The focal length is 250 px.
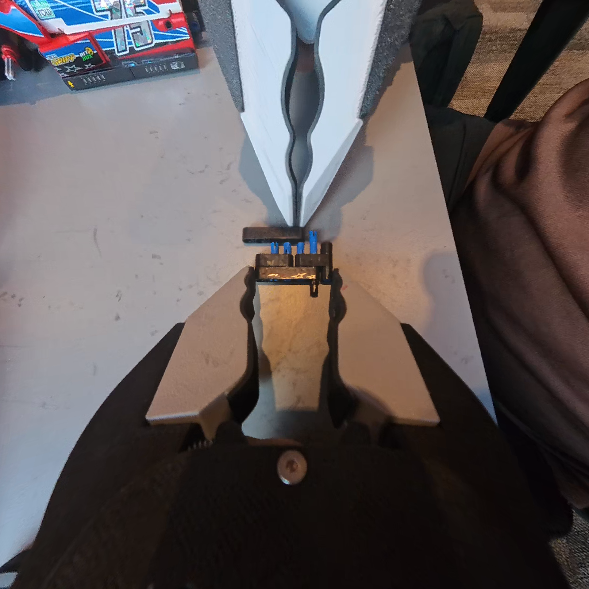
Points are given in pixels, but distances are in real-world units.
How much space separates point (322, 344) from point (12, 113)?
278 millimetres

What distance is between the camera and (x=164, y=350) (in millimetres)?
81

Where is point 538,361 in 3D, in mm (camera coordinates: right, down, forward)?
(167, 46, 169)

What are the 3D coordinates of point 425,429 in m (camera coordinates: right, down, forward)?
(0.032, 0.033, 0.060)

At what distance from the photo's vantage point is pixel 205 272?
15.4 cm

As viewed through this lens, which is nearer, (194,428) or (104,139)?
(194,428)

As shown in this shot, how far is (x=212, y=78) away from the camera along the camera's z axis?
0.190 metres

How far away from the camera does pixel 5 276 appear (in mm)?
152

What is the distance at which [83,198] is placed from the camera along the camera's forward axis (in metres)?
0.166

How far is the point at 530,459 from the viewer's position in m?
0.222

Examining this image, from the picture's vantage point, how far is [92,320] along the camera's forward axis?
14.7cm

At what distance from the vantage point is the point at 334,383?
0.073 meters

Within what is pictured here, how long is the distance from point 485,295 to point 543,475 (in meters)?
0.177

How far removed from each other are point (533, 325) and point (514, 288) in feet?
0.088

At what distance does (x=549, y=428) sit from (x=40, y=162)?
418mm

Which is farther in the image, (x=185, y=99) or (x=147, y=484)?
(x=185, y=99)

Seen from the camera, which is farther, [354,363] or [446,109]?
[446,109]

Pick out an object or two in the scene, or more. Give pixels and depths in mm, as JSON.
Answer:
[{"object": "pale scuffed table", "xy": [111, 223], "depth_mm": 162}, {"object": "coloured lego box", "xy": [105, 41], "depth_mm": 173}, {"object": "black lego assembly", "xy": [288, 275], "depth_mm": 146}, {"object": "beam", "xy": [271, 234], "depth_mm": 155}]
